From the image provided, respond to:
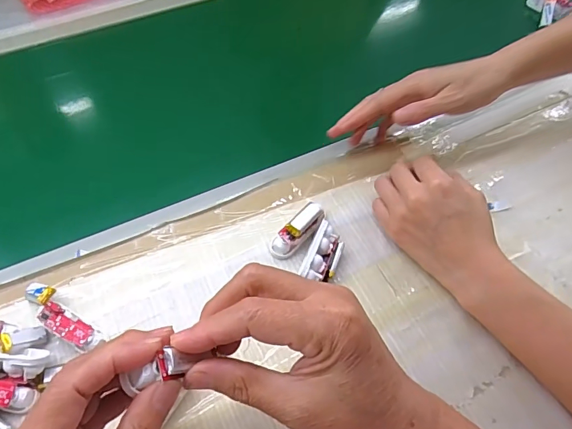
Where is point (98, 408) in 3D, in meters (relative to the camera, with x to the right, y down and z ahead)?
(-0.102, 0.105, 0.222)

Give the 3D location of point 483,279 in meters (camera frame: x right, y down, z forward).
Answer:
(0.146, 0.049, 0.330)

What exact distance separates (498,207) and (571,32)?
0.161 meters

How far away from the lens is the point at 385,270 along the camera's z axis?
1.216ft

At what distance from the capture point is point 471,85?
1.212 feet

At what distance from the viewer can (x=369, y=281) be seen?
0.363m

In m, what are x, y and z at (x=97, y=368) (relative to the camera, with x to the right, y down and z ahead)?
(-0.088, 0.072, 0.190)

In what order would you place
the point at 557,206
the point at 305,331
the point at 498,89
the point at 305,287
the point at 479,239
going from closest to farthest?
1. the point at 305,331
2. the point at 305,287
3. the point at 479,239
4. the point at 498,89
5. the point at 557,206

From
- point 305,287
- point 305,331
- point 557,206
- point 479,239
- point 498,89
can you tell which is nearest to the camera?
point 305,331

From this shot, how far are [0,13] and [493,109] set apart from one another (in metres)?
0.637

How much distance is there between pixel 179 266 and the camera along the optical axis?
35.7 centimetres

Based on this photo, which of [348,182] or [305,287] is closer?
[305,287]

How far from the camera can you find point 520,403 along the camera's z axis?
0.319 meters

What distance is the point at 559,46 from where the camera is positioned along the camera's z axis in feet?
1.274

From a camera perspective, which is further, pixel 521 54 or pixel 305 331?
pixel 521 54

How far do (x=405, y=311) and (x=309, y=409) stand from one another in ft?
0.561

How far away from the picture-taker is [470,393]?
32.2 centimetres

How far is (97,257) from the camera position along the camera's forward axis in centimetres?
35.5

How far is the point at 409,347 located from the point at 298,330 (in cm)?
16.9

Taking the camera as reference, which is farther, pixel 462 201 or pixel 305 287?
pixel 462 201

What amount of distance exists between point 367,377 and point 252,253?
0.592 ft

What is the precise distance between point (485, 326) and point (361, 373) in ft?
0.581

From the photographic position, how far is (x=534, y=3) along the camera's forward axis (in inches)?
23.74
